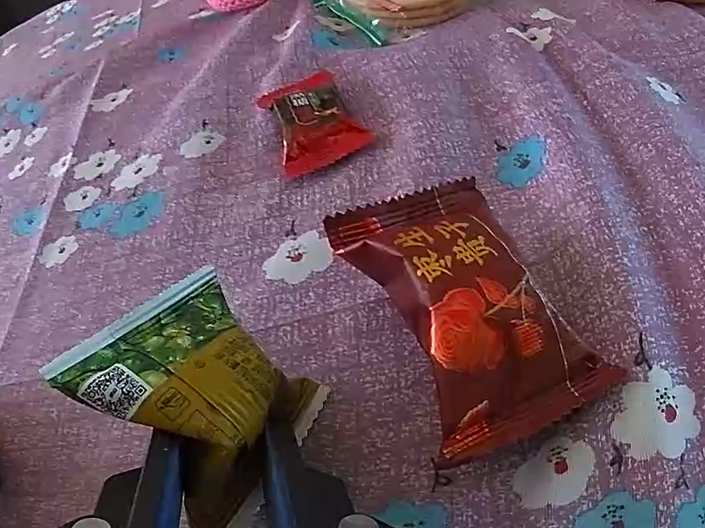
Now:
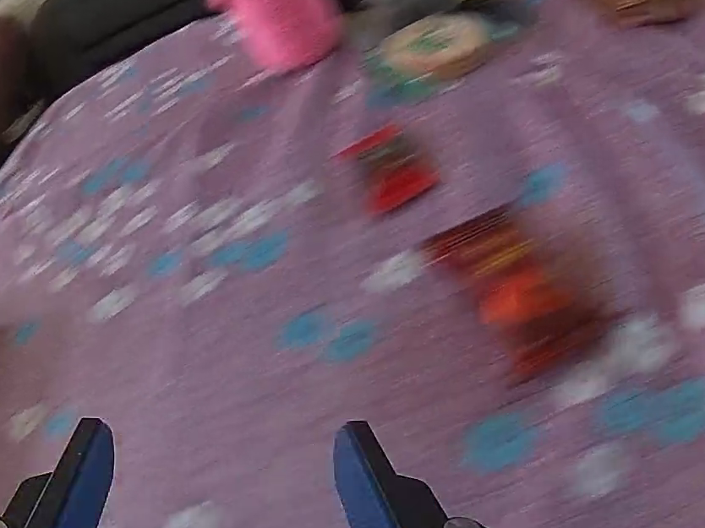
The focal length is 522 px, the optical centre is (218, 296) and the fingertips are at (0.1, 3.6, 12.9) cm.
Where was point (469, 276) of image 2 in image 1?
[399, 277]
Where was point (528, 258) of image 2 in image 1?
[490, 263]
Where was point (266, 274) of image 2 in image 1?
[133, 243]
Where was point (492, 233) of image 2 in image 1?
[440, 217]
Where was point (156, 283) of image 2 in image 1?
[18, 242]
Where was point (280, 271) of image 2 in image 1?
[148, 241]
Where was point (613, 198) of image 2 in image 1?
[615, 193]
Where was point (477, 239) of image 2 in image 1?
[417, 223]
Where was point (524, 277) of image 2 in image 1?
[479, 299]
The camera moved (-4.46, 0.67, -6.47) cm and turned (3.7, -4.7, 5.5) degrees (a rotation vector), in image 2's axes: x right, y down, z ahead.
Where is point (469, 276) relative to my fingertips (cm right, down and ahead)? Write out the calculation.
Same point in image 1: (399, 277)
Lens distortion: too large to triangulate
Depth by eye: about 18.2 cm
Right of the camera: about 9.6 cm
Down from the camera: about -0.8 cm
From the fingertips = (right, down, depth) - fingertips = (9.6, -0.8, 18.2) - (0.1, 3.6, 12.9) = (9.5, -4.4, 5.3) cm
Would closing now pinch that exact spot? no
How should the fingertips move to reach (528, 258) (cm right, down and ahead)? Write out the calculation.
Same point in image 1: (490, 263)
Lens distortion: too large to triangulate
Depth by eye: about 17.5 cm
Right of the camera: about 12.0 cm
Down from the camera: about -1.5 cm
From the fingertips = (right, down, depth) - fingertips = (12.0, -1.5, 17.5) - (0.1, 3.6, 12.9) = (11.9, -5.1, 4.6) cm
Would closing now pinch that exact spot? no
